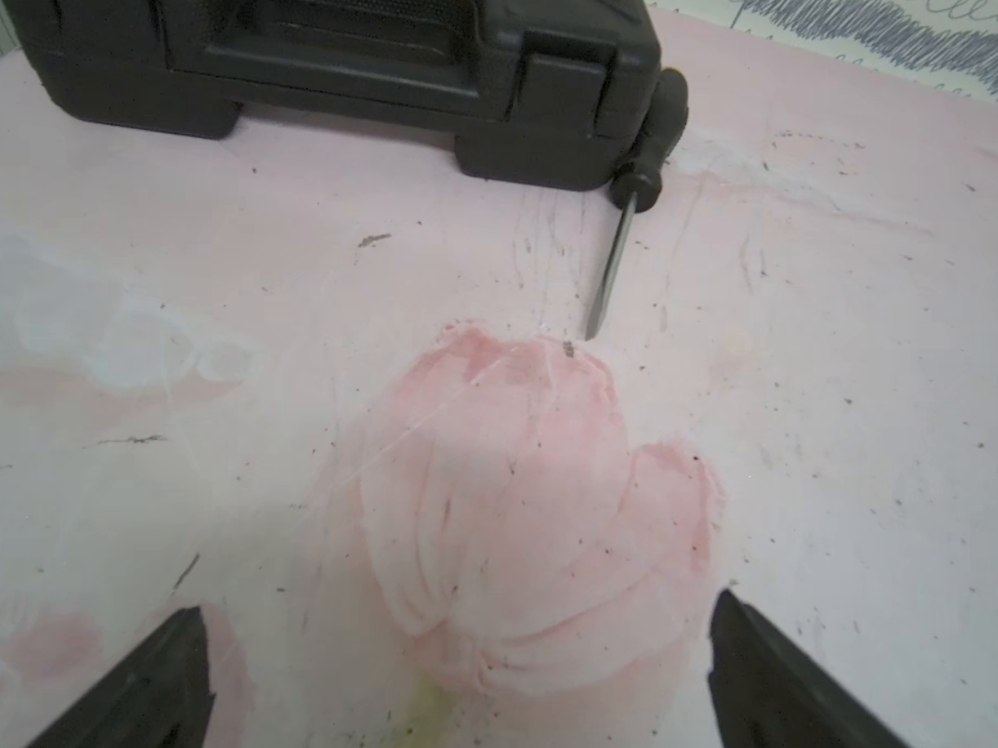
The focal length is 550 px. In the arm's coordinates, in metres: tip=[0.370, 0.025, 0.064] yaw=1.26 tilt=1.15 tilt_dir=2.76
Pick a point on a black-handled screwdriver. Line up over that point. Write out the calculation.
Black-handled screwdriver: at (639, 175)
Going straight down, the gripper lands at: (429, 686)
Gap right in the image ≈ 0.079 m
Gap up in the image ≈ 0.171 m
Image right, in the arm's axes = (cos(yaw), sin(yaw)) = (cos(1.26), sin(1.26)) = (0.306, 0.952)
Image up, in the arm's axes = (-sin(yaw), cos(yaw)) = (-0.952, 0.306)
Move = gap right × image right + gap up × image up = 0.079 × (0.306, 0.952) + 0.171 × (-0.952, 0.306) = (-0.139, 0.128) m
New position = tip + move = (0.370, 0.025) + (-0.139, 0.128) = (0.231, 0.153) m
Length of the move = √((-0.139)² + 0.128²) = 0.189 m
Lined up to begin with (within 0.02 m)? 0.189 ≥ 0.02, so no
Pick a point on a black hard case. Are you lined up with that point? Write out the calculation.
Black hard case: at (325, 6)
Going straight down, the gripper lands at: (429, 686)
Gap right in the image ≈ -0.053 m
Gap up in the image ≈ 0.197 m
Image right, in the arm's axes = (cos(yaw), sin(yaw)) = (cos(1.26), sin(1.26)) = (0.306, 0.952)
Image up, in the arm's axes = (-sin(yaw), cos(yaw)) = (-0.952, 0.306)
Move = gap right × image right + gap up × image up = -0.053 × (0.306, 0.952) + 0.197 × (-0.952, 0.306) = (-0.204, 0.010) m
New position = tip + move = (0.370, 0.025) + (-0.204, 0.010) = (0.166, 0.035) m
Length of the move = √((-0.204)² + 0.010²) = 0.204 m
Lined up (within 0.02 m)? 0.204 ≥ 0.02, so no
